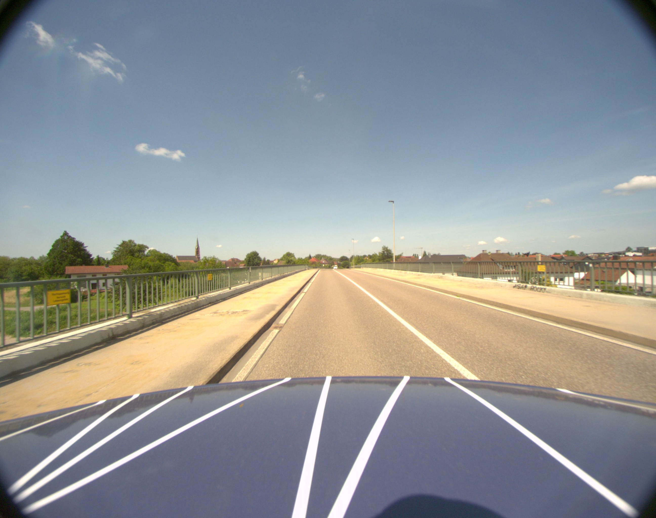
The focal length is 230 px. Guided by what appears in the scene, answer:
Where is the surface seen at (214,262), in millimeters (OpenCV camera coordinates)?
(-33811, 213, 67984)

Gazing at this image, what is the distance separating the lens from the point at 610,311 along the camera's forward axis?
5845 millimetres

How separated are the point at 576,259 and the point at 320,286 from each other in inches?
4241

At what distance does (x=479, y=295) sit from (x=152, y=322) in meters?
10.6

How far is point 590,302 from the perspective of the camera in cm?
663

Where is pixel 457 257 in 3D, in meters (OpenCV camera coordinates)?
(37.57, -1.09, 67.22)

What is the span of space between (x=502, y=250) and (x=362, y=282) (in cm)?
4712

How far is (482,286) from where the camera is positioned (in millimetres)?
11290

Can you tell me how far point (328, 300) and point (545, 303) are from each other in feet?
23.5

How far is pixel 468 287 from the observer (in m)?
11.4

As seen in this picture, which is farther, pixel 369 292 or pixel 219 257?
pixel 219 257

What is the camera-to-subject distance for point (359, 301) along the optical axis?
9.16 meters

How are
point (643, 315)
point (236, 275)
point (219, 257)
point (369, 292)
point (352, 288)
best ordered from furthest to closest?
1. point (219, 257)
2. point (352, 288)
3. point (369, 292)
4. point (236, 275)
5. point (643, 315)

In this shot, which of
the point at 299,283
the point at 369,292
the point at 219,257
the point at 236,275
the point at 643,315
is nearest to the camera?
the point at 643,315

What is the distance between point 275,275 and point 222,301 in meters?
9.73

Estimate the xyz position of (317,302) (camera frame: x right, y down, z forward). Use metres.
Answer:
(-0.48, 1.66, 9.34)

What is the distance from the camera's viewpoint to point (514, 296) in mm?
8412

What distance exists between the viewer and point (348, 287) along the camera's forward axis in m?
14.1

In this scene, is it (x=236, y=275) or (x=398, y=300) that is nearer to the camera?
(x=398, y=300)

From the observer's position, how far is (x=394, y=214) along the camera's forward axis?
27348 mm

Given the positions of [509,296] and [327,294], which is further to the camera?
[327,294]

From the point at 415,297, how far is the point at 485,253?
49044 millimetres

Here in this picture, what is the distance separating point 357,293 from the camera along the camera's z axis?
37.9 ft
